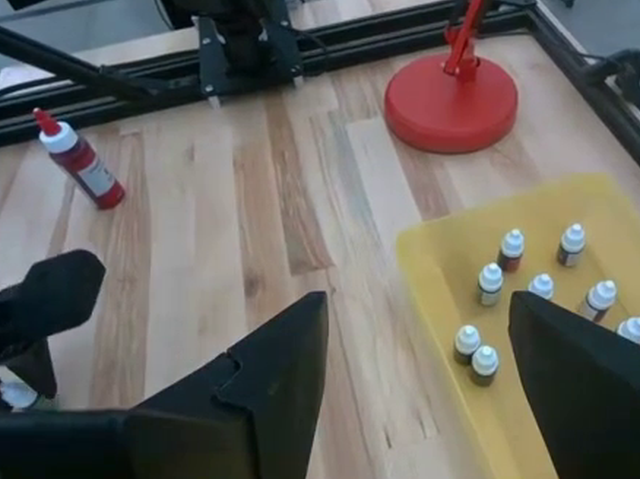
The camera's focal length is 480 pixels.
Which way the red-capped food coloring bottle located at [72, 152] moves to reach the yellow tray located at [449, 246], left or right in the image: right.
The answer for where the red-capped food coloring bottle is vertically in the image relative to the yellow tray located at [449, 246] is up.
